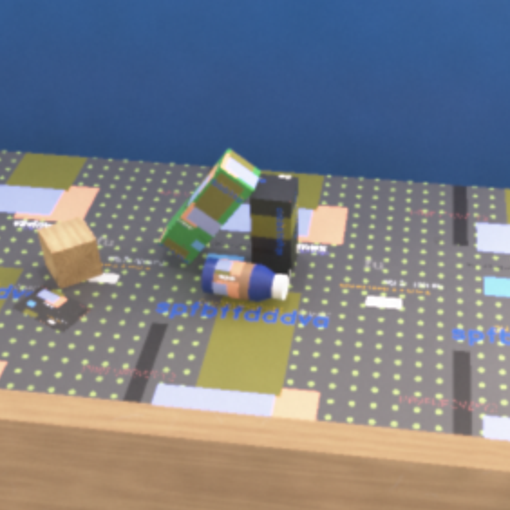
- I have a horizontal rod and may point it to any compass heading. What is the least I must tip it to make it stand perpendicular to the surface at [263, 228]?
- 0 degrees
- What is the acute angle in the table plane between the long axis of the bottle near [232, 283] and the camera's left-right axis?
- 16 degrees
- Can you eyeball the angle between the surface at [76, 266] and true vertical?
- 0 degrees
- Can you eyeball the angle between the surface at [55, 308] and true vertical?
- 90 degrees
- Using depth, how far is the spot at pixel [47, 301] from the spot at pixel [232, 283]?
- 24 cm
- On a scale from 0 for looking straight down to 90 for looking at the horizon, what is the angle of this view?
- 52 degrees
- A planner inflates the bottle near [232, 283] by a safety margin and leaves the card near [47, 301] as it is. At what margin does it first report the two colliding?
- 14 cm
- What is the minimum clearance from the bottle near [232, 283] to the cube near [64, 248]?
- 14 cm
